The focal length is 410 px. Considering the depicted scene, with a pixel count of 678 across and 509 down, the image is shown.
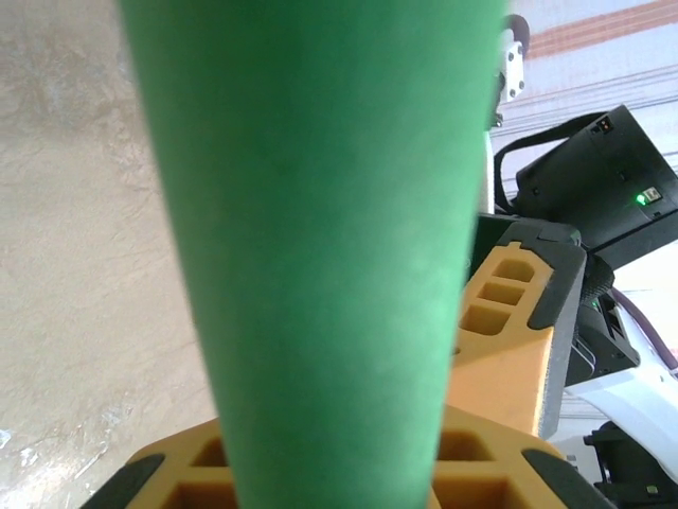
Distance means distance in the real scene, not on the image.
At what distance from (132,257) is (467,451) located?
0.311 metres

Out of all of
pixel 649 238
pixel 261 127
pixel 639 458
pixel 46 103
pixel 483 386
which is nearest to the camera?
pixel 261 127

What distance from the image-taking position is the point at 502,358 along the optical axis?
0.097 meters

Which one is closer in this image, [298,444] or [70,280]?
[298,444]

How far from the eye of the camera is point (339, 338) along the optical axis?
4.5 cm

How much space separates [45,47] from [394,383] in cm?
33.7

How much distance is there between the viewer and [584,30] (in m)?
0.678

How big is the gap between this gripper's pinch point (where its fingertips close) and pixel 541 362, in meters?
0.050

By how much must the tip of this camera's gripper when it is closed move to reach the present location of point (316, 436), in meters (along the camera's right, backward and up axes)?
(-0.003, 0.046, 0.013)

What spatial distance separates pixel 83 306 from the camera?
0.279 metres

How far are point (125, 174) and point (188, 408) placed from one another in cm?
20.3

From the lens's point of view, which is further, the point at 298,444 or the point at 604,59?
the point at 604,59

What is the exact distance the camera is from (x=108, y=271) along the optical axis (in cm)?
30.0

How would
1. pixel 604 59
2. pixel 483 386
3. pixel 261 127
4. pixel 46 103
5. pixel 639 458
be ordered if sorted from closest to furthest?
pixel 261 127 → pixel 483 386 → pixel 46 103 → pixel 639 458 → pixel 604 59

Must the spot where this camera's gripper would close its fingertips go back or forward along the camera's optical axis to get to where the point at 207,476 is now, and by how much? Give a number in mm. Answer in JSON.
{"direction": "back", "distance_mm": 34}

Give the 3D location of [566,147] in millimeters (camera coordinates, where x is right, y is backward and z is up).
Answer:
(116, -206, 52)

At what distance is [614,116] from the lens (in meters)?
0.191

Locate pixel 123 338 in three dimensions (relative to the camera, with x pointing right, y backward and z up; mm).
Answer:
(-157, -305, -65)

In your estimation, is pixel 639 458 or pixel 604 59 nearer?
pixel 639 458

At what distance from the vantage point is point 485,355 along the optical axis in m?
0.097

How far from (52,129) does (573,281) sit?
0.312 meters

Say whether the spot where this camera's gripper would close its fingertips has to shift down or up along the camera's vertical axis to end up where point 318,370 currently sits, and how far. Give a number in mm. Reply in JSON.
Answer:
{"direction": "up", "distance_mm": 21}

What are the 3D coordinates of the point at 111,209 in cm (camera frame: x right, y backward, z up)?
(-16.7, -30.7, 3.2)

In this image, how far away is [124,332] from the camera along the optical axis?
0.307 m

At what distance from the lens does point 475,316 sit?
0.111m

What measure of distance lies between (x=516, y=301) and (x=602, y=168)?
118 millimetres

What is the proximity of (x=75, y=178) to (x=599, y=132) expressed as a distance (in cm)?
31.7
